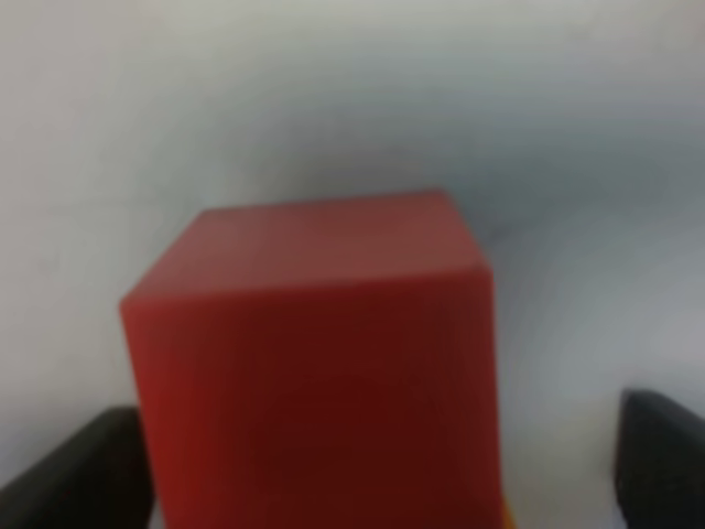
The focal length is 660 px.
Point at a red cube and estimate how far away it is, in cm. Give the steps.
Position in the image: (321, 365)
Edge pixels: (135, 373), (495, 359)
Size in the image = √((495 − 135)² + (373 − 359)²) = 360 px
Actual size ≈ 4.0 cm
Distance from the camera = focal length × actual size ÷ size in the image = 660 × 4.0 ÷ 360 = 7.3 cm
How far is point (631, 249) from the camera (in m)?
0.113
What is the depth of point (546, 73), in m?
0.103
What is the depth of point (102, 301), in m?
0.113
